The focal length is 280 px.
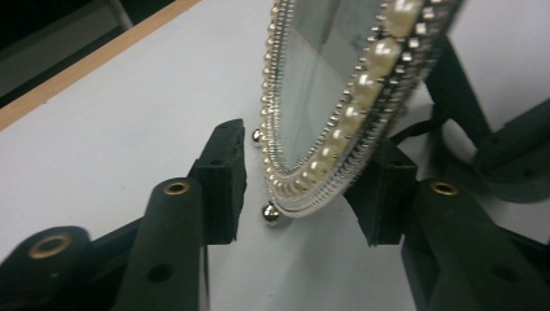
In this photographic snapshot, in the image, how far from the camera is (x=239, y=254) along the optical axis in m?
0.142

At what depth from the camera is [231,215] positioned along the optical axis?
0.081m

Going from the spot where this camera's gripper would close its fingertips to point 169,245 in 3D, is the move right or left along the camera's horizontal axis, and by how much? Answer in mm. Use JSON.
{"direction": "left", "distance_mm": 27}

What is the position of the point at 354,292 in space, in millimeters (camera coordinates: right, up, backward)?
(35, -59, -122)

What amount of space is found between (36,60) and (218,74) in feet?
5.437

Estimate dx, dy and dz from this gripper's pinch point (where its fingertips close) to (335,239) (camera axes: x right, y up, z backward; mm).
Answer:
(25, -46, -31)

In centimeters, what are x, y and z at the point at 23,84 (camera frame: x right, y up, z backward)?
(-119.6, 33.8, -133.0)

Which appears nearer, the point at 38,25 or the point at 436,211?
the point at 436,211

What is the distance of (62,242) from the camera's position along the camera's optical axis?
2.38 inches

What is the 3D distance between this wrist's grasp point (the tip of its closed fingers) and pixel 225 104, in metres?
0.129

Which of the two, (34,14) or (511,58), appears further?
(34,14)

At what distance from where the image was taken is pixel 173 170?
18.6 cm

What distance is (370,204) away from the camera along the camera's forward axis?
0.084 meters

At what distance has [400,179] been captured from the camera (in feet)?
0.258

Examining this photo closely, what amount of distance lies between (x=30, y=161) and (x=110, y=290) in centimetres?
22.2

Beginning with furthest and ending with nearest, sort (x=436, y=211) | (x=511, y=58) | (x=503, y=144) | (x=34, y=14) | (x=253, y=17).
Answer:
(x=34, y=14) > (x=253, y=17) > (x=511, y=58) > (x=503, y=144) > (x=436, y=211)

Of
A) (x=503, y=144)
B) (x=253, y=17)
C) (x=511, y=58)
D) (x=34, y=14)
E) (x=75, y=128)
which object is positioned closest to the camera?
(x=503, y=144)

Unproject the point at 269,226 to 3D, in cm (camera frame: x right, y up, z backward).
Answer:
(-0.3, -3.7, -14.9)

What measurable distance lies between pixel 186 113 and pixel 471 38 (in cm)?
23.9

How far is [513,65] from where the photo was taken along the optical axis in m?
0.198

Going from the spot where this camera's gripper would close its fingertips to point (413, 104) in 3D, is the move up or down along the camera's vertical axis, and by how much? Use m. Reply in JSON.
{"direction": "up", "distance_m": 0.030}

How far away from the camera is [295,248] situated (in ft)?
0.456

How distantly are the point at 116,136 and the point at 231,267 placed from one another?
0.149 meters

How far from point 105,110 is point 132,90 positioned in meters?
0.031

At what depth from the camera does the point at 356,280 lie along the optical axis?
12.5 cm

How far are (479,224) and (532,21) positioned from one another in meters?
0.264

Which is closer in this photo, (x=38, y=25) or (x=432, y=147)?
(x=432, y=147)
